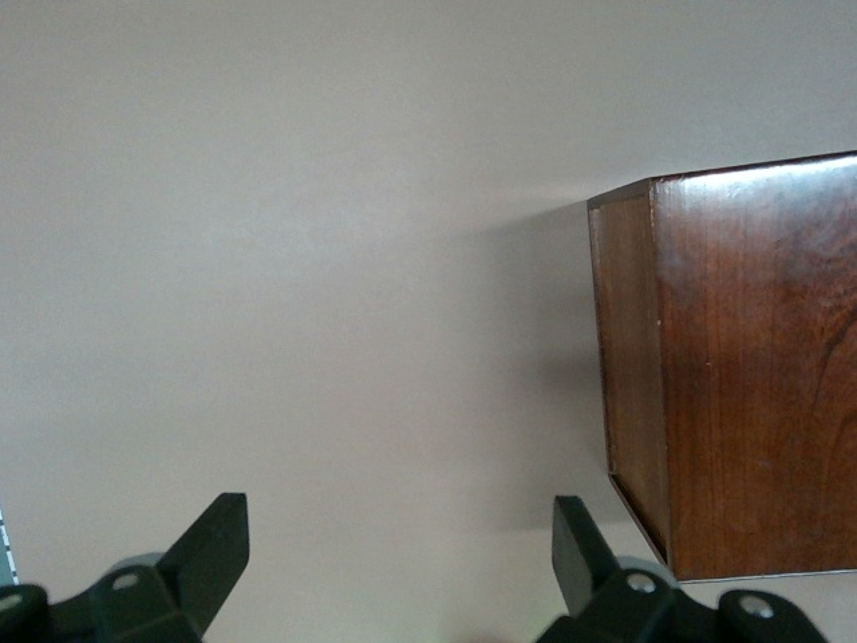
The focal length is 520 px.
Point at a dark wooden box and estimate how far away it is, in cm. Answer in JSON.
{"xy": [749, 362], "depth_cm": 41.2}
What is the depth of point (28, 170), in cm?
64.3
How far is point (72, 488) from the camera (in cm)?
70.6
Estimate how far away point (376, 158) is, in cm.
61.4
